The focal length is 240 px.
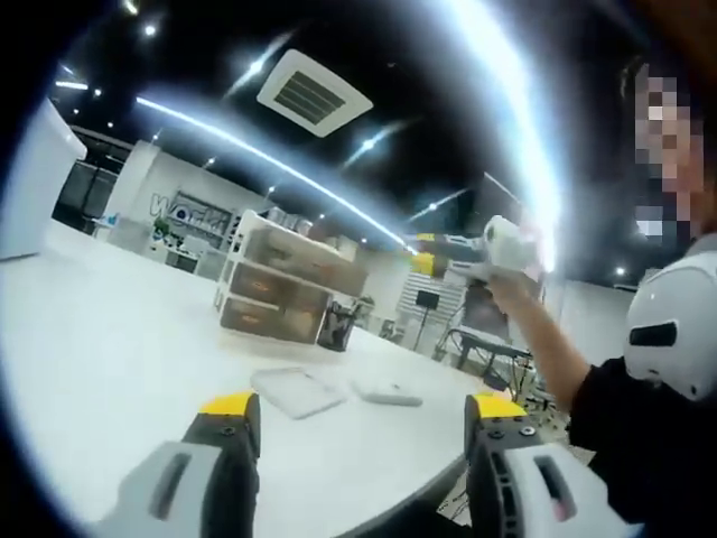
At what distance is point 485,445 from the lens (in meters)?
0.06

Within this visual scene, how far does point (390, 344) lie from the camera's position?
1.01 metres

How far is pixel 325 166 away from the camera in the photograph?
129.66 inches

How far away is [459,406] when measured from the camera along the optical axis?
15.82 inches

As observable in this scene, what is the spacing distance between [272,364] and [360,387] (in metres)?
0.14

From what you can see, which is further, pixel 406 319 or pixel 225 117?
pixel 406 319

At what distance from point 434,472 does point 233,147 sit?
466.4 cm

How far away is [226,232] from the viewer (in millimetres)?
4393

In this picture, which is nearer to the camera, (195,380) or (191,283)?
(195,380)

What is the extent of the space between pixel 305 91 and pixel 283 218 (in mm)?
3704

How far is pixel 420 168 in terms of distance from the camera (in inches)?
108.87

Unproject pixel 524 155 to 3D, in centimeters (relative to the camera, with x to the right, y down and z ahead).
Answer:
(168.6, -134.6, 174.7)

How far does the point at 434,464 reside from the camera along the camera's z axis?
187 mm

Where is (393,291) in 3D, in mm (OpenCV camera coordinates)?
(735, 176, 5591)

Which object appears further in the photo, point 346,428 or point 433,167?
point 433,167

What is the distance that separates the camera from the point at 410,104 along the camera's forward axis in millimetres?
1777

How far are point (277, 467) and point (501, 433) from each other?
159mm

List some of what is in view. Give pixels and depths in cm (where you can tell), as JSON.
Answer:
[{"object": "white desk", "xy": [111, 336]}, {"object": "black pen holder", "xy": [337, 327], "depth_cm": 60.2}]
